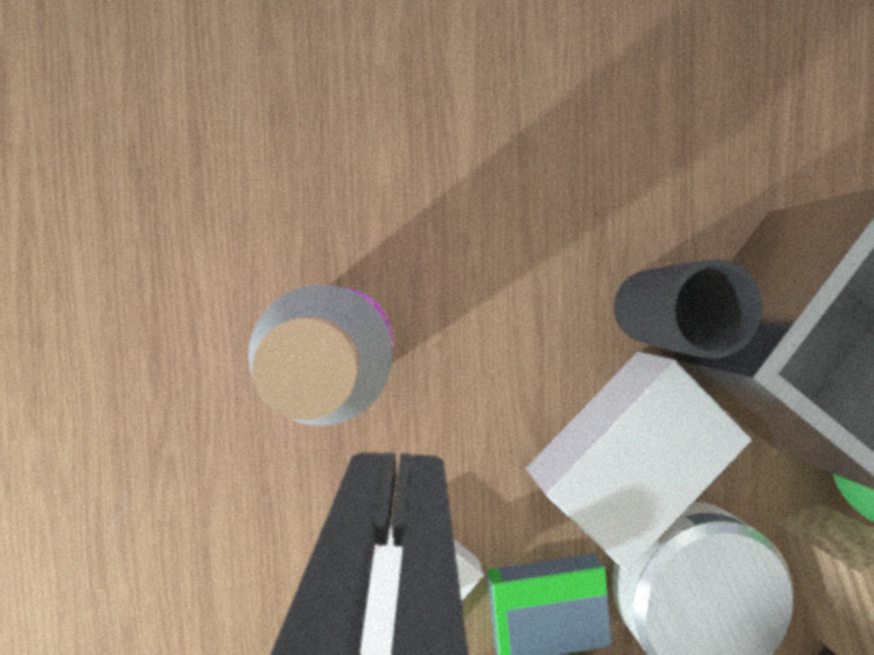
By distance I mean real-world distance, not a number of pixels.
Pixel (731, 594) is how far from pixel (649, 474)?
8 centimeters
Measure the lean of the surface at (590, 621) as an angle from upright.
90°
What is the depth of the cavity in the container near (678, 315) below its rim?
5 centimeters
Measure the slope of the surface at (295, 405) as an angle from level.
0°
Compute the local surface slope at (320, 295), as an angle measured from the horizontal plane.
62°
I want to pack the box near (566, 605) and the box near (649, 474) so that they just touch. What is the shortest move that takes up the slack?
1 centimeter
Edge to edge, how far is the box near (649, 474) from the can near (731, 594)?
1 centimeter
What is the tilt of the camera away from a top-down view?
6°
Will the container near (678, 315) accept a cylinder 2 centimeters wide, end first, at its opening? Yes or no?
yes
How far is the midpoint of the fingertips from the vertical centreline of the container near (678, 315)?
14 centimeters
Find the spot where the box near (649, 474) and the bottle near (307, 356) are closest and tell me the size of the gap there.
10 centimeters
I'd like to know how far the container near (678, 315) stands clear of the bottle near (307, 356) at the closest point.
12 centimeters
